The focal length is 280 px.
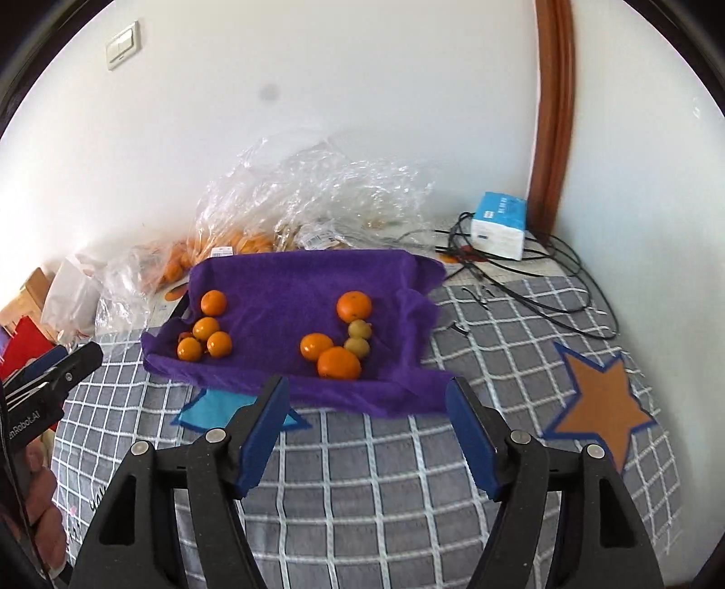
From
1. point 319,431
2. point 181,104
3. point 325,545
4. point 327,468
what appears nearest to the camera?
point 325,545

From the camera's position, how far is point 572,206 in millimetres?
420

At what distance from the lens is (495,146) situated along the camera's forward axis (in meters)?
0.437

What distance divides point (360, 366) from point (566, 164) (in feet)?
1.788

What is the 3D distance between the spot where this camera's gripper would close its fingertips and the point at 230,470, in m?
0.080

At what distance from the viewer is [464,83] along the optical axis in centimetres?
35.2

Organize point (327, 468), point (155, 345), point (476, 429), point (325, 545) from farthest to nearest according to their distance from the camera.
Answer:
point (155, 345) → point (327, 468) → point (325, 545) → point (476, 429)

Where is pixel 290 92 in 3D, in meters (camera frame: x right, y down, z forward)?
(-0.128, -0.357, 0.347)

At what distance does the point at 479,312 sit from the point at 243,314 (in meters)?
0.314

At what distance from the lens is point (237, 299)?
38.4 centimetres

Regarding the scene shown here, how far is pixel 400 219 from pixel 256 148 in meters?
0.258

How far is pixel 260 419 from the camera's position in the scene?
79mm

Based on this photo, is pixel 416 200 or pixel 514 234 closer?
pixel 514 234

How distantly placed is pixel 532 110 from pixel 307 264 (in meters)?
0.529

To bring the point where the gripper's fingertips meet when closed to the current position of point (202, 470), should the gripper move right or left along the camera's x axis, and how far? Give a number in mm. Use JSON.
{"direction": "left", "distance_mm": 44}

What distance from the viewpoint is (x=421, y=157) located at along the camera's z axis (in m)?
0.454

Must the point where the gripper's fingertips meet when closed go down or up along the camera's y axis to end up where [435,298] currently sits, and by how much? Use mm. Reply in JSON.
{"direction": "up", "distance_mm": 48}

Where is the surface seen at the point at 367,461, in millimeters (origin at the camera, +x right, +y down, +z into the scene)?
(-1, 138, 225)

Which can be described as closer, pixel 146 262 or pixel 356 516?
pixel 356 516

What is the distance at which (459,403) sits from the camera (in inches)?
3.69

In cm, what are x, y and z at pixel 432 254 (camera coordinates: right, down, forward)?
(9.8, -8.3, 41.8)

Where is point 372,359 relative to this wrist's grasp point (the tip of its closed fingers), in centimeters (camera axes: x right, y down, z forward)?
(0.3, 1.7, 16.4)

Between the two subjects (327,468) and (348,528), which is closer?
(348,528)

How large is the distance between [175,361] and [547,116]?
2.374 feet

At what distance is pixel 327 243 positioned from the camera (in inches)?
16.30

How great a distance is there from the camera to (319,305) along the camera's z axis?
0.360 m

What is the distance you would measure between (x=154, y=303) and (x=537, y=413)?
0.601 meters
